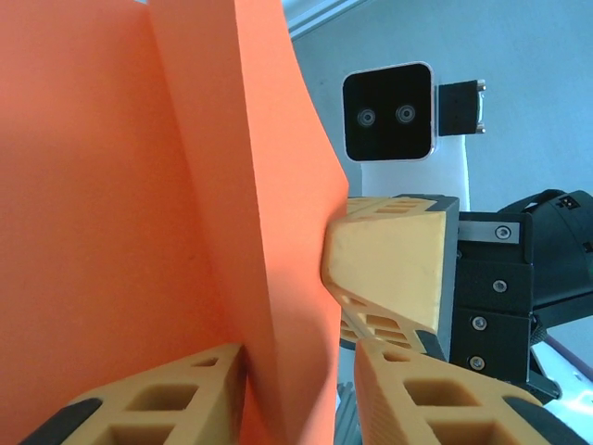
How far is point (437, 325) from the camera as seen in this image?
0.10 metres

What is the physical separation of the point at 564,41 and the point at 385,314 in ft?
2.36

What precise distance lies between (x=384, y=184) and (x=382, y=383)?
0.13 metres

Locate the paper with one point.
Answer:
(120, 185)

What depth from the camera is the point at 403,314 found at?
0.310 feet

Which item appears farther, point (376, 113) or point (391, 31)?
point (391, 31)

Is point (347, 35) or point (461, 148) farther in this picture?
point (347, 35)

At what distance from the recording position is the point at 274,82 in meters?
0.08

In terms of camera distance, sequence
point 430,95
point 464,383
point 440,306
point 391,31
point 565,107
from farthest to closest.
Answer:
1. point 391,31
2. point 565,107
3. point 430,95
4. point 440,306
5. point 464,383

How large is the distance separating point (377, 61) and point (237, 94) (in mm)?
700

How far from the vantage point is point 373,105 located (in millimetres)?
170

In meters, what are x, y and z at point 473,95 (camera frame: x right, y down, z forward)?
(0.078, -0.055, 0.156)

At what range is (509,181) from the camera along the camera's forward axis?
0.63 m

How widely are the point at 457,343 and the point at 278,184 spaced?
0.11 metres

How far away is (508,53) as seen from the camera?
61.6cm

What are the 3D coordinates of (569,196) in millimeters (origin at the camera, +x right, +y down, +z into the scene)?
(157, -15, 204)

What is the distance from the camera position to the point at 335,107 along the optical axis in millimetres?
725

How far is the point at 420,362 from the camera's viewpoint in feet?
0.25
